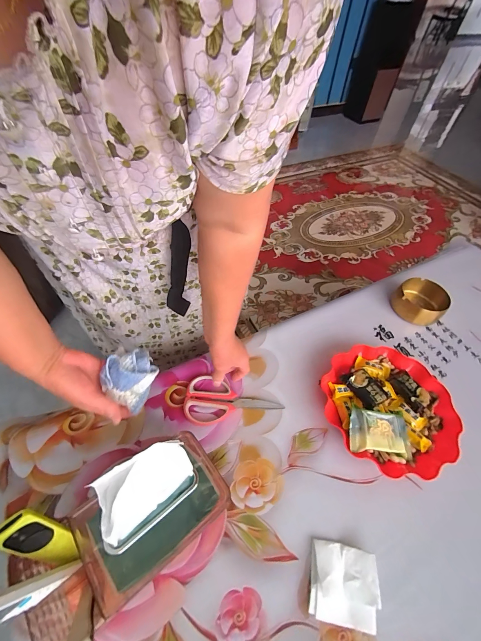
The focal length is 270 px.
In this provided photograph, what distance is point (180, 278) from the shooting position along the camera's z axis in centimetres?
46.1

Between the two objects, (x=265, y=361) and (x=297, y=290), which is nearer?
(x=265, y=361)

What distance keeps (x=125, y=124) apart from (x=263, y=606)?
54.6cm

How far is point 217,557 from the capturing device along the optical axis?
1.259 feet

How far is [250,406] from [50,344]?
33.9 centimetres

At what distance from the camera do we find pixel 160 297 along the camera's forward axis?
0.540 metres

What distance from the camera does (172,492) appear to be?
1.161 ft

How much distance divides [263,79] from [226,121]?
3.1 cm

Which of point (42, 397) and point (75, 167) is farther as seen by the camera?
point (42, 397)

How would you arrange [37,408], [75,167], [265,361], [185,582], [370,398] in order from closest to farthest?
[75,167] → [185,582] → [370,398] → [265,361] → [37,408]

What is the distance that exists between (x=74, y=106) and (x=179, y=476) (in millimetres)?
390

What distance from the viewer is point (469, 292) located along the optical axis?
799mm

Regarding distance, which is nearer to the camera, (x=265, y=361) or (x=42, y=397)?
(x=265, y=361)

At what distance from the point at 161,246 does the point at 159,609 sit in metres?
0.492

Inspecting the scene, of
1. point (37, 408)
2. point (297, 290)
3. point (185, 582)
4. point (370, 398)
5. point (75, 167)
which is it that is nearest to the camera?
point (75, 167)

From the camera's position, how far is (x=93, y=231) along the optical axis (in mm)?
246

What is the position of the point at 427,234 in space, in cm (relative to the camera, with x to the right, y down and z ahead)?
(106.7, -49.1, 154.2)

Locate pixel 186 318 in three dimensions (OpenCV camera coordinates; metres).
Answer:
(-0.129, -0.004, 0.643)

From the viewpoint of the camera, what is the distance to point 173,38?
0.457ft

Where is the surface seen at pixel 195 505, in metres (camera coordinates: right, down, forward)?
(-0.058, 0.240, 0.351)

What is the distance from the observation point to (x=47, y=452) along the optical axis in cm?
45.2

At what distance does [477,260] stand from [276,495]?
878 millimetres

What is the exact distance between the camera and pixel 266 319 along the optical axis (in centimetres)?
115.9
